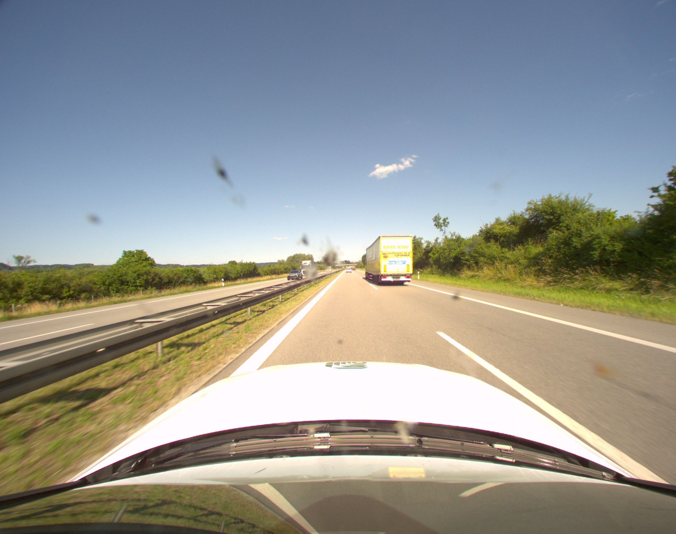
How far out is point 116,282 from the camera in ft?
93.4

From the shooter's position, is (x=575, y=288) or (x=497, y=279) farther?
(x=497, y=279)

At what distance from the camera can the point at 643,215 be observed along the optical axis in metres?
10.7

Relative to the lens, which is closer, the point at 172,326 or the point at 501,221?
the point at 172,326

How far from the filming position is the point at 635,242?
10931mm

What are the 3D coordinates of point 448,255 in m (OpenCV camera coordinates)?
(12.87, -1.25, 30.75)

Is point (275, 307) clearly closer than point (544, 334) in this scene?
No

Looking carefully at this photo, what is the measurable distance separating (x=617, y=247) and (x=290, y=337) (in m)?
14.8

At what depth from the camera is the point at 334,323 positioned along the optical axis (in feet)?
23.0

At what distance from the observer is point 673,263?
9.63 meters

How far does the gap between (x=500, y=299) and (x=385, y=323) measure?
745 cm

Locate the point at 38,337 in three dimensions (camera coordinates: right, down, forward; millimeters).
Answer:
(-8467, 1975, 7039)

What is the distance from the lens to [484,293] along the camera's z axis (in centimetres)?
1385

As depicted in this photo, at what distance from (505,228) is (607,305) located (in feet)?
60.5

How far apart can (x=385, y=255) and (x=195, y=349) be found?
15546 millimetres

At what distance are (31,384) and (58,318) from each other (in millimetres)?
12753

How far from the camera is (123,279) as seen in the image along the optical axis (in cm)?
2936

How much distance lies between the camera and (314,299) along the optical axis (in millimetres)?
12577

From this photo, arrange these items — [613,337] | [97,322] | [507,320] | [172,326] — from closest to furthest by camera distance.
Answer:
[172,326]
[613,337]
[507,320]
[97,322]

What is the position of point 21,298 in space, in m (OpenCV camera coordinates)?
(-25.72, 2.63, 20.25)

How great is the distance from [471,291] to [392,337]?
11.7 metres

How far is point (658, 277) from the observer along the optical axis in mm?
10192

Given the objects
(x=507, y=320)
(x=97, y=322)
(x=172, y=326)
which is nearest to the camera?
(x=172, y=326)
